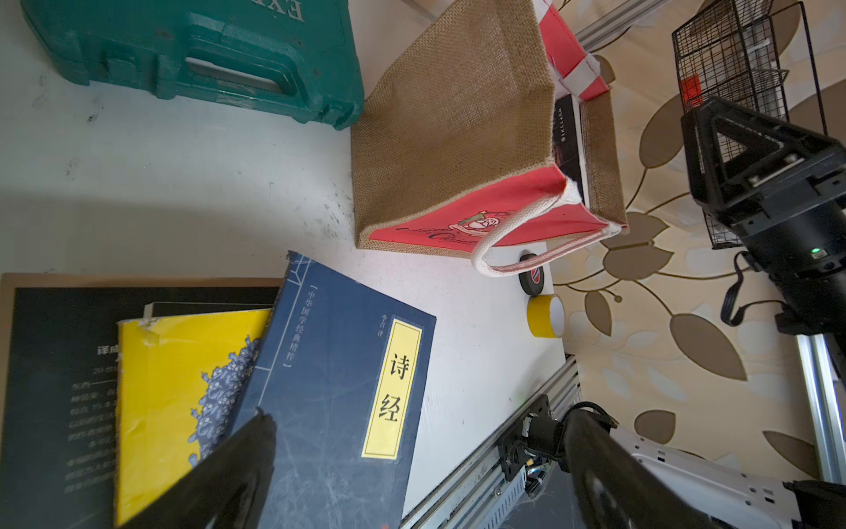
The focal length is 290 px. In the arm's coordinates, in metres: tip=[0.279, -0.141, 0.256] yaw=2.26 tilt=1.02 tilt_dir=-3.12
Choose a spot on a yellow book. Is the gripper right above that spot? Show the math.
Yellow book: at (186, 357)
Spot straight below the gripper: (284, 393)
Offset right in the image ≈ -0.050 m
Offset up in the image ≈ 0.020 m
Image right, in the arm's axes = (cos(yaw), sin(yaw)) = (cos(2.26), sin(2.26)) = (-0.636, 0.772)
Image up, in the arm's axes = (-sin(yaw), cos(yaw)) = (-0.772, -0.636)
Move = offset right × image right + offset up × image up = -0.050 × (-0.636, 0.772) + 0.020 × (-0.772, -0.636) = (0.016, -0.051) m
New position = tip + move = (0.279, -0.141) + (0.016, -0.051) = (0.295, -0.192) m
Length of the move = √(0.016² + (-0.051)²) = 0.053 m
Lined up (within 0.02 m)? 0.053 ≥ 0.02, so no
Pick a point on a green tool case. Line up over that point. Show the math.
Green tool case: at (265, 56)
Spot straight below the gripper: (284, 393)
Offset right in the image ≈ -0.023 m
Offset up in the image ≈ 0.273 m
Image right, in the arm's axes = (cos(yaw), sin(yaw)) = (cos(2.26), sin(2.26)) = (-0.636, 0.772)
Image up, in the arm's axes = (-sin(yaw), cos(yaw)) = (-0.772, -0.636)
Move = offset right × image right + offset up × image up = -0.023 × (-0.636, 0.772) + 0.273 × (-0.772, -0.636) = (-0.196, -0.191) m
New position = tip + move = (0.279, -0.141) + (-0.196, -0.191) = (0.083, -0.332) m
Length of the move = √((-0.196)² + (-0.191)²) = 0.274 m
Lined up already (within 0.02 m)? 0.274 ≥ 0.02, so no
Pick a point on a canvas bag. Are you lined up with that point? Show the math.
Canvas bag: at (459, 184)
Spot straight below the gripper: (284, 393)
Offset right in the image ≈ 0.122 m
Offset up in the image ≈ 0.160 m
Image right, in the arm's axes = (cos(yaw), sin(yaw)) = (cos(2.26), sin(2.26)) = (-0.636, 0.772)
Image up, in the arm's axes = (-sin(yaw), cos(yaw)) = (-0.772, -0.636)
Move = offset right × image right + offset up × image up = 0.122 × (-0.636, 0.772) + 0.160 × (-0.772, -0.636) = (-0.201, -0.008) m
New position = tip + move = (0.279, -0.141) + (-0.201, -0.008) = (0.078, -0.149) m
Length of the move = √((-0.201)² + (-0.008)²) = 0.201 m
Lined up (within 0.02 m)? 0.201 ≥ 0.02, so no
